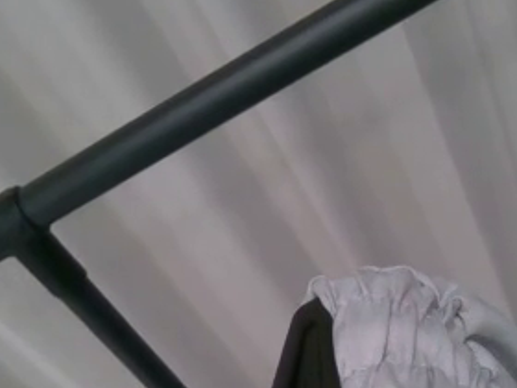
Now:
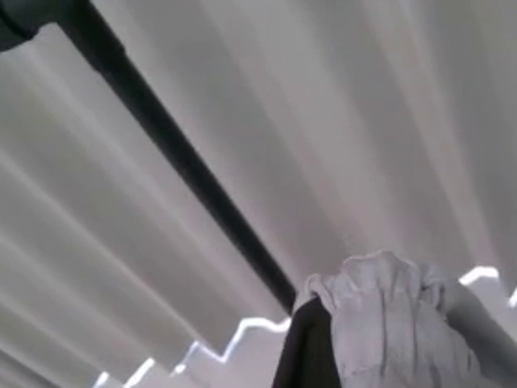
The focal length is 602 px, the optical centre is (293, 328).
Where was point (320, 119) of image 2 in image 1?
[245, 305]
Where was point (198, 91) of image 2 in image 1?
[122, 295]
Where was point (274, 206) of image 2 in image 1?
out of view
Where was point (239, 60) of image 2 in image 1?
[160, 261]
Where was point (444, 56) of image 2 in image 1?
[352, 235]
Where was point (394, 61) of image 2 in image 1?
[307, 245]
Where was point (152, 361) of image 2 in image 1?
out of view
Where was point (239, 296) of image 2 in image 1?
out of view
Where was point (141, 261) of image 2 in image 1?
out of view
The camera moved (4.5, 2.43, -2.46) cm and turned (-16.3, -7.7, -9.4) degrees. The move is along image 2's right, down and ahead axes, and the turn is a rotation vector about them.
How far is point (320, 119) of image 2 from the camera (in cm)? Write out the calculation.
In image 1: (245, 305)
Lens distortion: small
Corrected for the turn = (245, 305) rotated by (16.3, 7.7, 9.4) degrees = (345, 126)
Disparity in x = 345 - 320 = 25 px
Pixels from centre = 345 - 293 = 52 px
Depth = (focal length * move right - pixels from centre * move ahead) / disparity = (602 * 4.5 - 52 * (-2.46)) / 25 = (2709 - (-127.92)) / 25 = 2836.92 / 25 = 113.5 cm
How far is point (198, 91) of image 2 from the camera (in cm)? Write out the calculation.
In image 1: (122, 295)
Lens distortion: small
Corrected for the turn = (122, 295) rotated by (16.3, 7.7, 9.4) degrees = (221, 97)
Disparity in x = 221 - 198 = 23 px
Pixels from centre = 221 - 293 = -72 px
Depth = (focal length * move right - pixels from centre * move ahead) / disparity = (602 * 4.5 - (-72) * (-2.46)) / 23 = (2709 - 177.12) / 23 = 2531.88 / 23 = 110.1 cm
